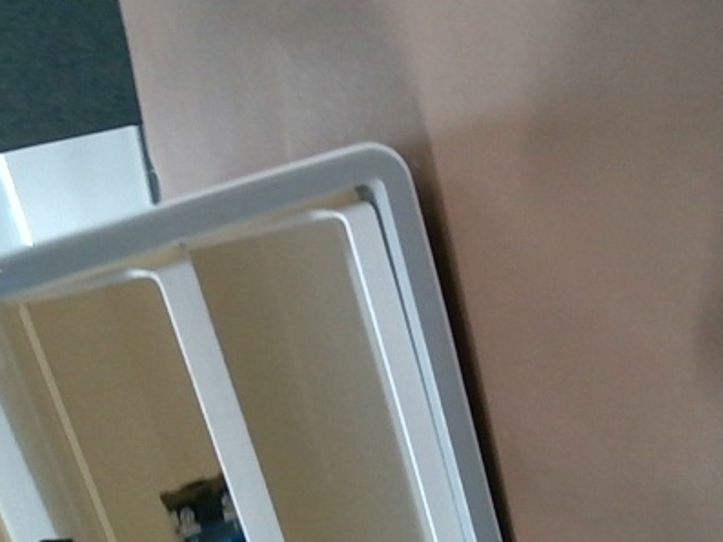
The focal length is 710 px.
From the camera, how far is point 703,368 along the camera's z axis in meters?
0.170

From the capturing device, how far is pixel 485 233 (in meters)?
0.234

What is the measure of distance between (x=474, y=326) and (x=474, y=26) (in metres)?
0.101

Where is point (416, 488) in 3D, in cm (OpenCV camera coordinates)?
(2.1, 8.4, 26.8)

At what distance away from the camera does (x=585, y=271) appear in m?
0.198

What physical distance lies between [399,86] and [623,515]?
0.523 feet

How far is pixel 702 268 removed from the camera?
0.536 ft

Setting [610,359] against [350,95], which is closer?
[610,359]

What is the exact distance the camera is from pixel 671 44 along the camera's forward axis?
0.156 metres

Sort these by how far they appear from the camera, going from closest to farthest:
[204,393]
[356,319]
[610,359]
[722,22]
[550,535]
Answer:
[722,22] → [610,359] → [204,393] → [550,535] → [356,319]

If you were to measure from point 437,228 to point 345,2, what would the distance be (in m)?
0.093

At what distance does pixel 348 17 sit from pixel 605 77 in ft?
0.423

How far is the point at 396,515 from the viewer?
28.8 cm

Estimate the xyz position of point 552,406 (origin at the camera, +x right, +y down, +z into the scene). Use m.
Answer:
(0.061, 0.044, 0.226)

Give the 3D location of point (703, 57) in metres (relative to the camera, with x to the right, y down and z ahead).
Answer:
(0.070, -0.044, 0.150)

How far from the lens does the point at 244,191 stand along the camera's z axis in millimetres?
224

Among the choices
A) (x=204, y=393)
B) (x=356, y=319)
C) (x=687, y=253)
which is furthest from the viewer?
(x=356, y=319)

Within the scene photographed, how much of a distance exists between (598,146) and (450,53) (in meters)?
0.064

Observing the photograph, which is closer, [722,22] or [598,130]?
[722,22]

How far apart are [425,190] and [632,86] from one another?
10.1cm

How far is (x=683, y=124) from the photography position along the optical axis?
158 mm

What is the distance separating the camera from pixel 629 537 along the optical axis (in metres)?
0.210

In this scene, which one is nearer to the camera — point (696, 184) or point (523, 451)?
point (696, 184)
